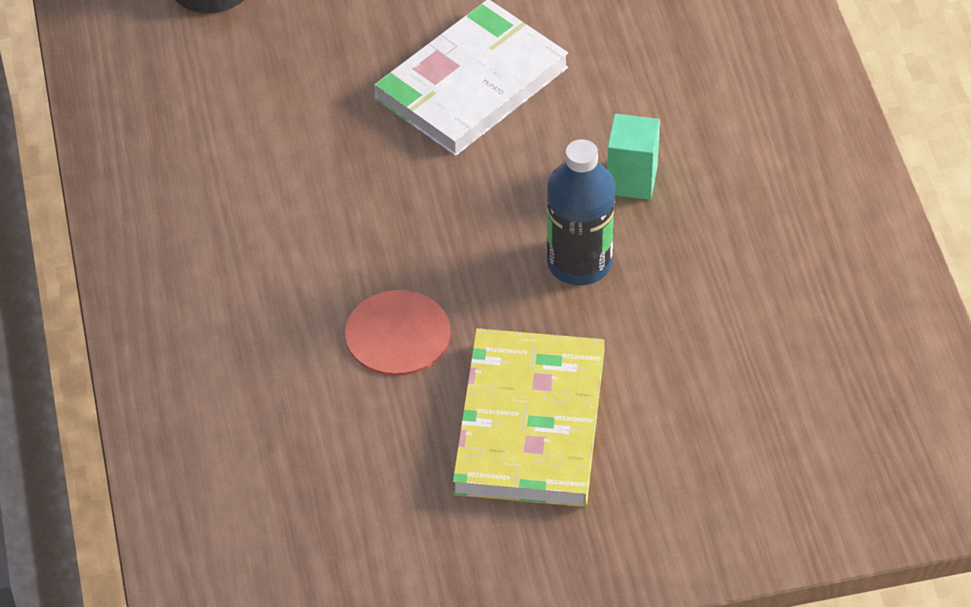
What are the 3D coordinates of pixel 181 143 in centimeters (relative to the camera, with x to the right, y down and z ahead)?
(-31.4, -16.5, 277.1)

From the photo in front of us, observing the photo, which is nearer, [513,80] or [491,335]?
[491,335]

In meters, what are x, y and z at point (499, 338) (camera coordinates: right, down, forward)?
(0.014, 0.033, 2.579)

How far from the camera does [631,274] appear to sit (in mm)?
2655

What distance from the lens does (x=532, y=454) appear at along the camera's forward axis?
8.178 feet

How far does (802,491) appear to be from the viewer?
249.0 centimetres

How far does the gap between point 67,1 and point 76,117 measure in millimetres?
173

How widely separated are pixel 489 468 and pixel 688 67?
570 mm

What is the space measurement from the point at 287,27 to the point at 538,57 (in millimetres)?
278

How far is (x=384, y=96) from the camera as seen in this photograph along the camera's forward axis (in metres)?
2.79

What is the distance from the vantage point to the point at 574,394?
253.5 centimetres

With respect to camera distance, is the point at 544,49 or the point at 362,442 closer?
the point at 362,442

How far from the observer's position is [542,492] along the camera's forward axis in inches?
97.43

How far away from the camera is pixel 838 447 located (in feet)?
8.27

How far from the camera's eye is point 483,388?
2542 mm

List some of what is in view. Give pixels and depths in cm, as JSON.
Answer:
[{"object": "coaster", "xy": [397, 332], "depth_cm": 260.8}, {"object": "book", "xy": [529, 418], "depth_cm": 251.9}]

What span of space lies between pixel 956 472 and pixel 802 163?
40.3 cm
